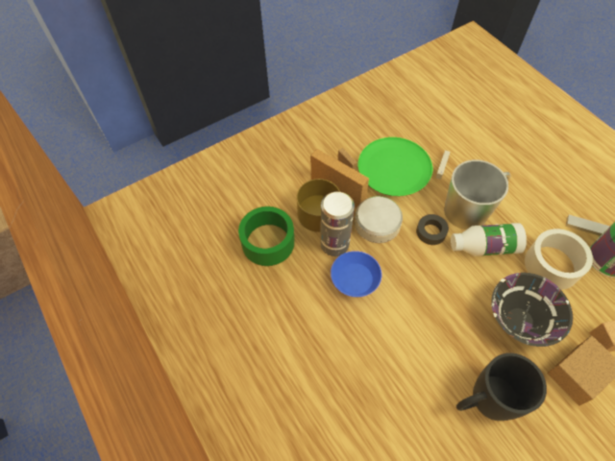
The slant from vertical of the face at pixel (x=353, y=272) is 90°.
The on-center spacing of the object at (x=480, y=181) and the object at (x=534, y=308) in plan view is 22.4 cm.
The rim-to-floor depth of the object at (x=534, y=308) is 5.3 cm.
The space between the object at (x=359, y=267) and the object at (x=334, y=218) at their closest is 0.7 cm.
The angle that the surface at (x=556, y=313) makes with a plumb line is 35°.
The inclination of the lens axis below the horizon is 59°.
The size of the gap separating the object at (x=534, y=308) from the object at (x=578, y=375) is 2.4 cm.
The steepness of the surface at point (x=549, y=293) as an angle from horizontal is 57°.
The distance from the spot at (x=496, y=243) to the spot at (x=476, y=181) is 13.5 cm.
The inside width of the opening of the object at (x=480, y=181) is 9.0 cm.
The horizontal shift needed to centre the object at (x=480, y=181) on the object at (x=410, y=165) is 16.2 cm.
